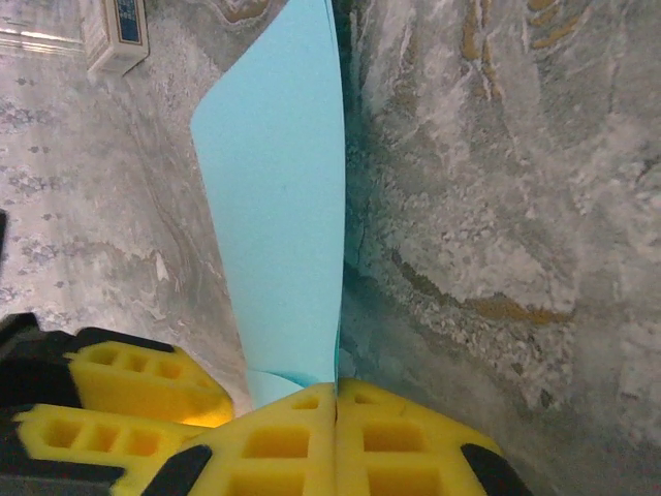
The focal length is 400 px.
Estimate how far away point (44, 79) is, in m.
0.520
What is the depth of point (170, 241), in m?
0.220
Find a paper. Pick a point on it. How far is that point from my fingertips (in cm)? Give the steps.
Where the fingertips would meet: pixel (336, 401), depth ≈ 9.3 cm
Paper: pixel (279, 207), depth ≈ 12.8 cm
Forward = object depth - fingertip depth = 12.8 - 9.3 = 3.5 cm
Right of the fingertips ≈ -1.8 cm
Down from the fingertips ≈ -4.9 cm
Distance = sqrt(forward^2 + right^2 + down^2) = sqrt(3.5^2 + (-1.8)^2 + (-4.9)^2) = 6.3 cm
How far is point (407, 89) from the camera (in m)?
0.085
